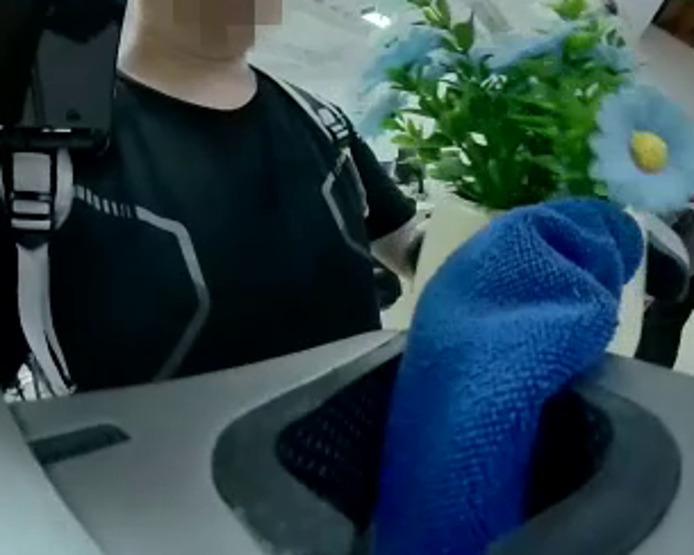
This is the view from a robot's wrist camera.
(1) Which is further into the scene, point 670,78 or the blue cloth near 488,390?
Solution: point 670,78
